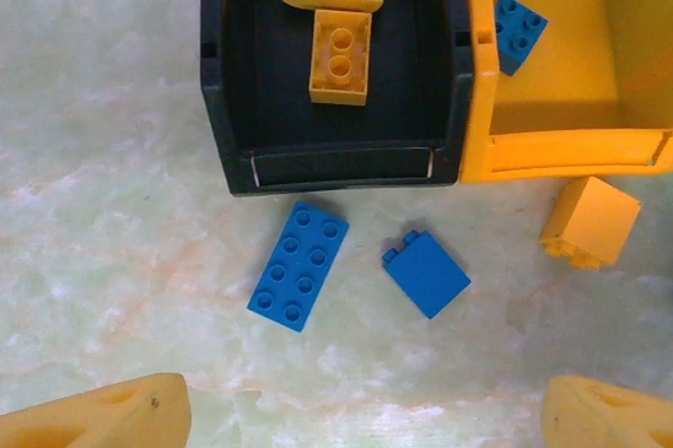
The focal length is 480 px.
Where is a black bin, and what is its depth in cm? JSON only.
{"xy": [259, 90], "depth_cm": 28.5}
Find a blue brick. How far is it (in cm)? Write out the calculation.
Pixel: (292, 279)
Endpoints: (273, 319), (323, 213)
Size in pixels = √((323 - 273)² + (319 - 213)²) = 117 px
Real size ≈ 6.3 cm
Distance = focal length × real size / size in pixels = 480 × 6.3 / 117 = 25.8 cm
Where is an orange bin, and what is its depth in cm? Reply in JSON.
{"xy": [628, 70], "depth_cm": 28.2}
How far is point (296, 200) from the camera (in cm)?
28.3
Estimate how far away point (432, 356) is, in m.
0.275
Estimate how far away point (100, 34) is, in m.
0.290
